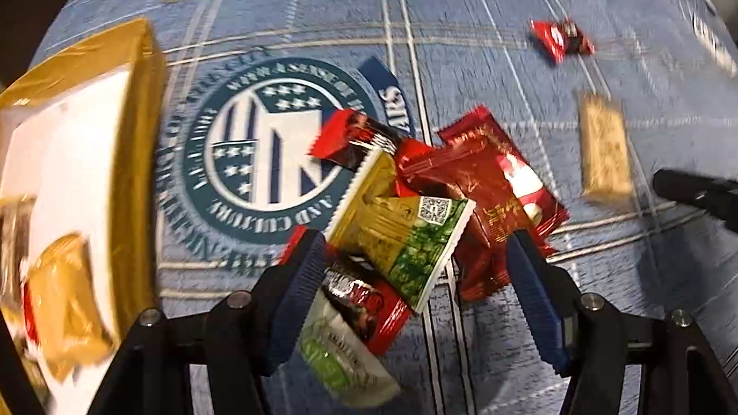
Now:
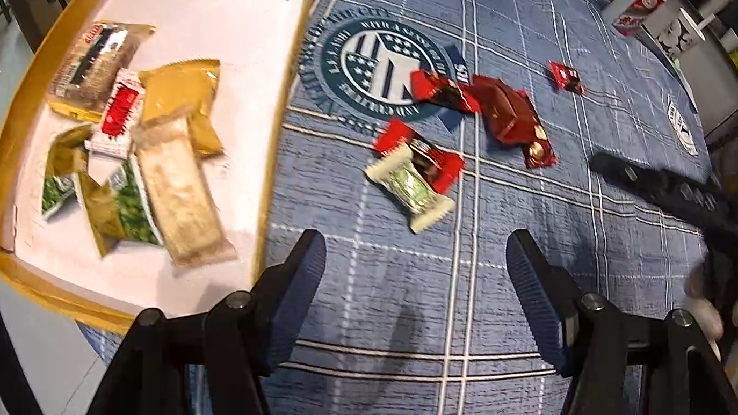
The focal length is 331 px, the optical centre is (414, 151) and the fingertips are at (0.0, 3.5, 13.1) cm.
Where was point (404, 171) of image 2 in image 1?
[312, 345]
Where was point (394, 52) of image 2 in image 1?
[280, 113]
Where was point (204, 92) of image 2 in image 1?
[72, 279]
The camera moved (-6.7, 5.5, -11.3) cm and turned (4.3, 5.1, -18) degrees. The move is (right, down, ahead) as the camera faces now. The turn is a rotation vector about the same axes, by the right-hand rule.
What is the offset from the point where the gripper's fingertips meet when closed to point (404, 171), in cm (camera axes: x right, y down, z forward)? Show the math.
Same point in image 1: (312, 345)
Lens distortion: too large to triangulate
Estimated depth ≈ 21.8 cm
Right of the camera = (x − centre x) × depth / focal length = (404 − 414) × 21.8 / 331 = -0.7 cm
Down from the camera = (y − centre y) × depth / focal length = (171 − 151) × 21.8 / 331 = 1.3 cm
From the fingertips = (right, down, depth) − fingertips = (-0.7, 1.3, 21.8) − (0.0, 3.5, 13.1) = (-0.7, -2.2, 8.7) cm
Is that point where the fingertips would close? no
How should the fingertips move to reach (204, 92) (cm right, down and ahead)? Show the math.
Same point in image 1: (72, 279)
Lens distortion: too large to triangulate
Estimated depth ≈ 18.2 cm
Right of the camera ≈ -13.7 cm
Down from the camera ≈ -3.9 cm
From the fingertips = (right, down, depth) − fingertips = (-13.7, -3.9, 18.2) − (0.0, 3.5, 13.1) = (-13.7, -7.4, 5.1) cm
Is that point where the fingertips would close? no
